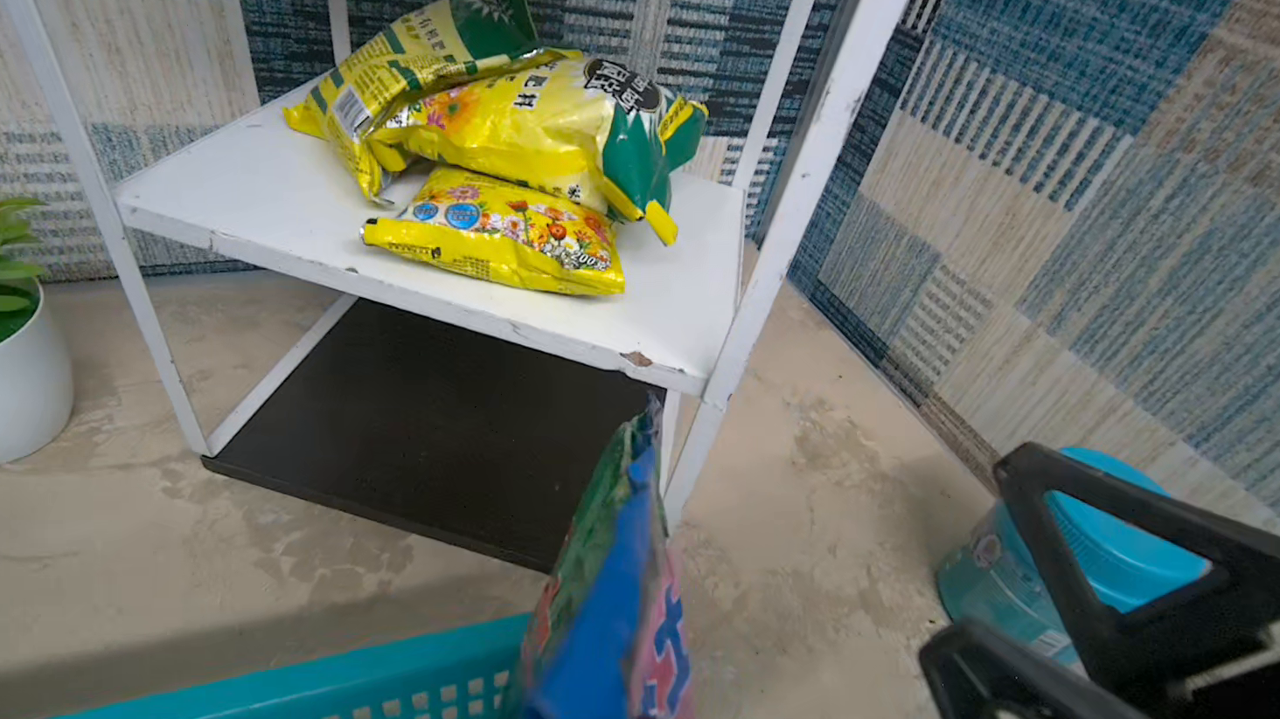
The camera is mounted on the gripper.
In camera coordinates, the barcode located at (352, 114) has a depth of 27.2 cm.
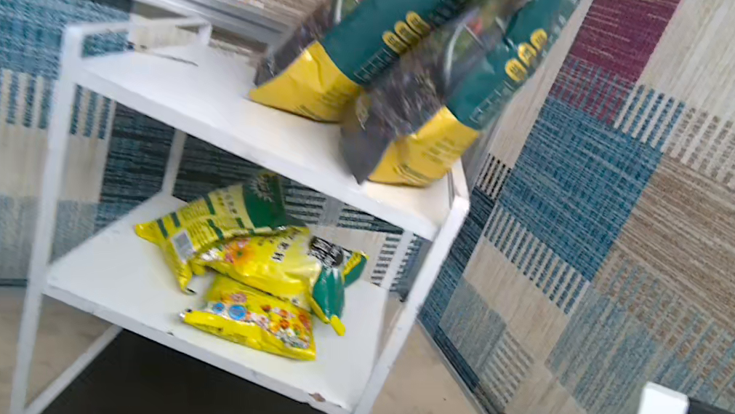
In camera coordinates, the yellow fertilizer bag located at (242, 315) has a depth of 40.9 cm.
